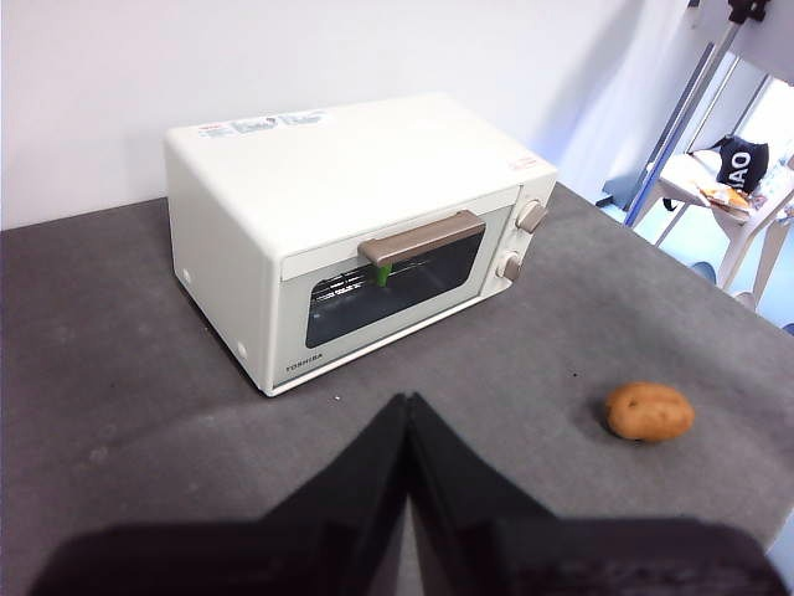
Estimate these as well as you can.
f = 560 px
Find the true width of the potato. Give it in mm. Reply in plain English.
Maybe 63 mm.
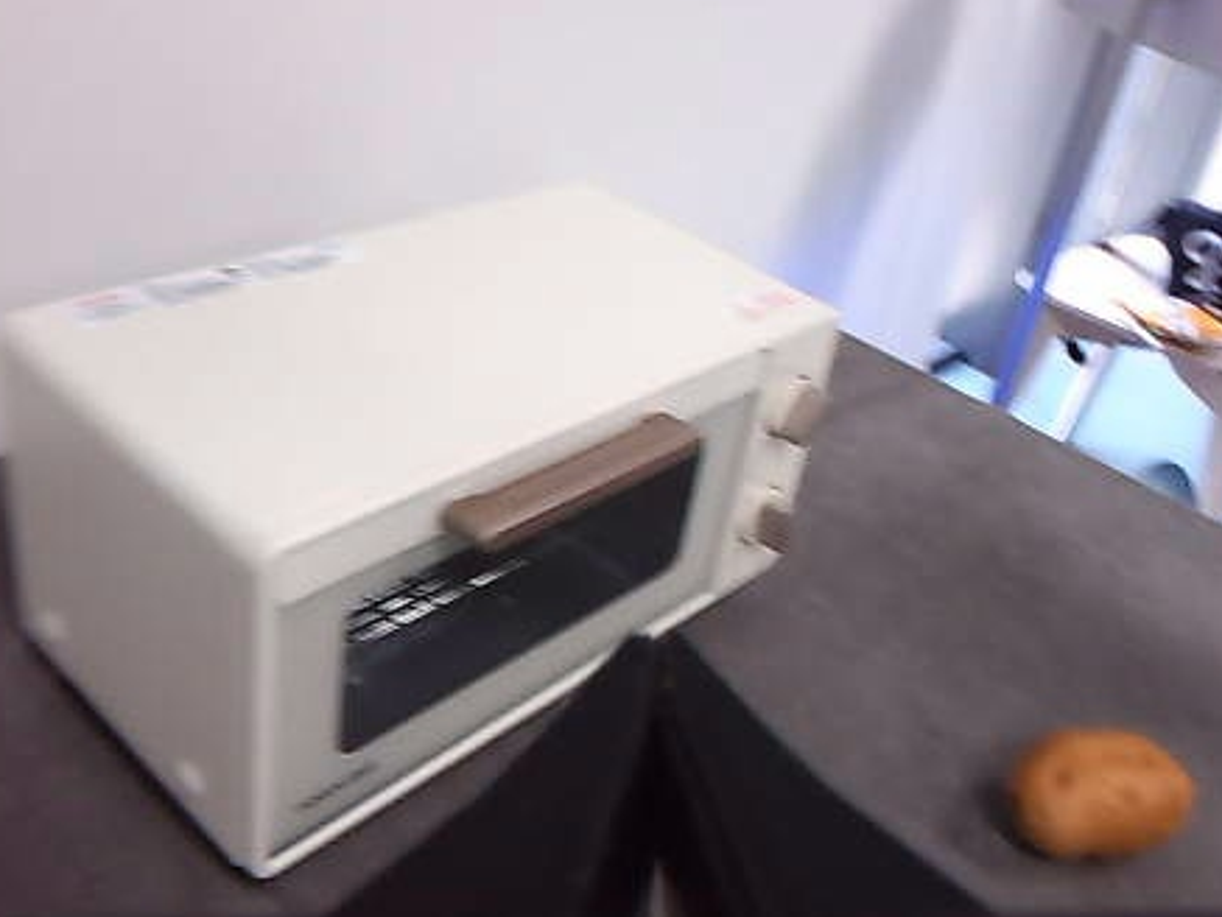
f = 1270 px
Find the true width of the oven. Give it in mm. Reply in plain English.
Maybe 269 mm.
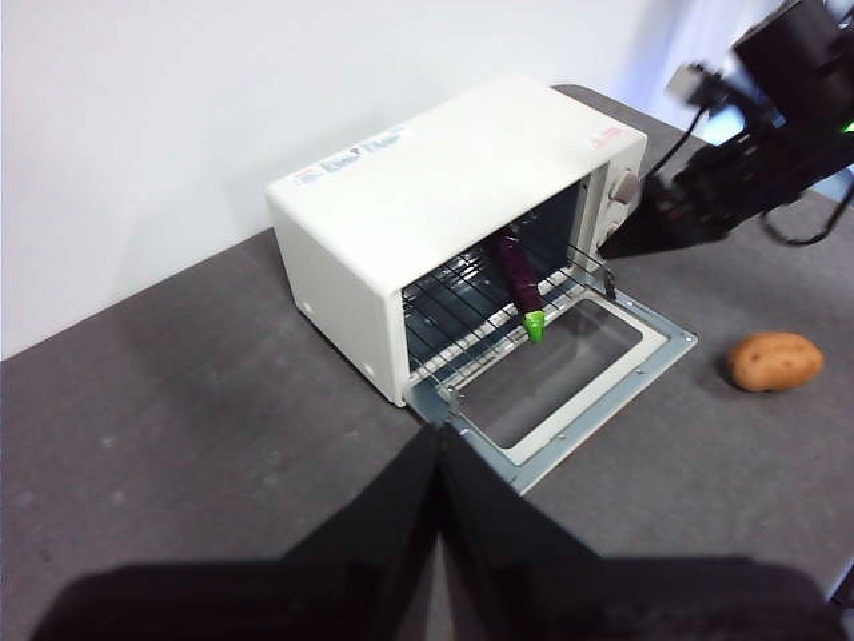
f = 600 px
Find the true width of the brown-orange potato. Give it in mm. Reply in plain English.
Maybe 63 mm.
